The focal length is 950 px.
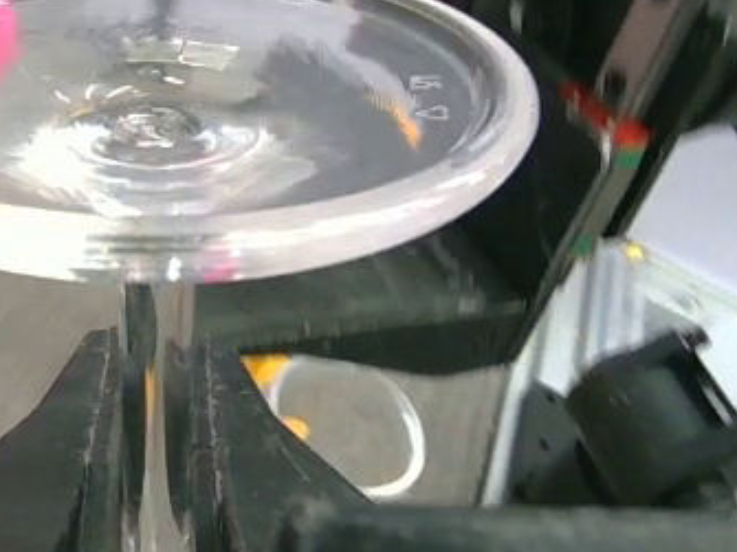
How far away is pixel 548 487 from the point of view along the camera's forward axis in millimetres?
562

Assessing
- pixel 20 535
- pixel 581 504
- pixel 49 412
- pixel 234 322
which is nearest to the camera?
pixel 20 535

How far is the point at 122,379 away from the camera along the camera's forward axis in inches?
4.67

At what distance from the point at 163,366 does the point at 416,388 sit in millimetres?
507

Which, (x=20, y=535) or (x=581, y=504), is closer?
(x=20, y=535)

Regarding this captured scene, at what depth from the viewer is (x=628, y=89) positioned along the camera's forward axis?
0.186m

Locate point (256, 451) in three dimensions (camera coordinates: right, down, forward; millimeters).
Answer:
(-12, 18, 95)

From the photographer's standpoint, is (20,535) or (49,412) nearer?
(20,535)

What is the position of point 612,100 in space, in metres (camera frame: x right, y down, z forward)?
(0.044, -0.033, 0.190)

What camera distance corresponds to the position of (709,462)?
1.548 ft

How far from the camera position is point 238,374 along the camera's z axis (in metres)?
0.121

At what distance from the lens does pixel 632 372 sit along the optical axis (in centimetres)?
49.8

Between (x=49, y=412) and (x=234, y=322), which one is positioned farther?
(x=234, y=322)

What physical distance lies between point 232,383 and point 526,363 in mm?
575

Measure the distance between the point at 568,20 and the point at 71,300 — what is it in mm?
405

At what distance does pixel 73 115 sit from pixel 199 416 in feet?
0.127

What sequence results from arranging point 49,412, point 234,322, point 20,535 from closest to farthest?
point 20,535, point 49,412, point 234,322

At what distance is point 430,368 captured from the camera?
0.203 metres

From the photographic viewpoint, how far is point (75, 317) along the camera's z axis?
1.748 feet

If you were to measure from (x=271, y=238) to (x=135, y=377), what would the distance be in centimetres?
3.8

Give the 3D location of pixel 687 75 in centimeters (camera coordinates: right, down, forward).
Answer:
(5.6, -3.6, 18.5)

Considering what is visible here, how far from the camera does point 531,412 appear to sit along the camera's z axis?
2.094ft

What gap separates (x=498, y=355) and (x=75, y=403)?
4.73 inches
